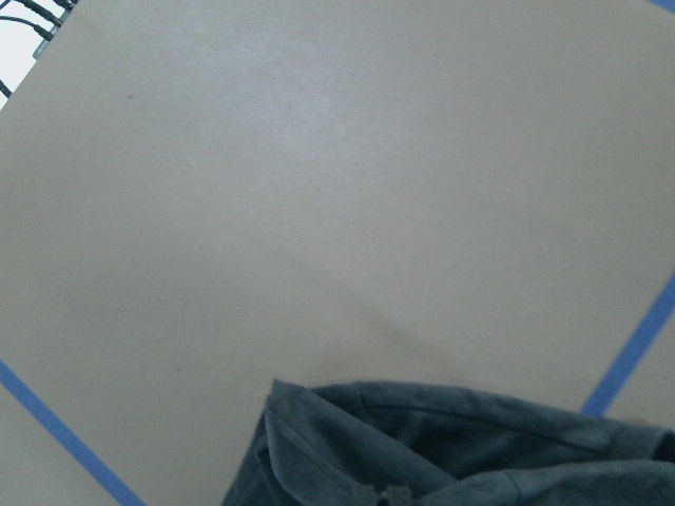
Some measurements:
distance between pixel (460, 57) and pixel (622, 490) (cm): 23.5
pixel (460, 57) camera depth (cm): 28.1
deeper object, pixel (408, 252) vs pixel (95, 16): pixel (95, 16)
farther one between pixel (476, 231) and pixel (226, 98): pixel (226, 98)
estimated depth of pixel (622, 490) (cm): 21.5
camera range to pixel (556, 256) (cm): 25.3
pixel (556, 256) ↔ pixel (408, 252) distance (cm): 7.6
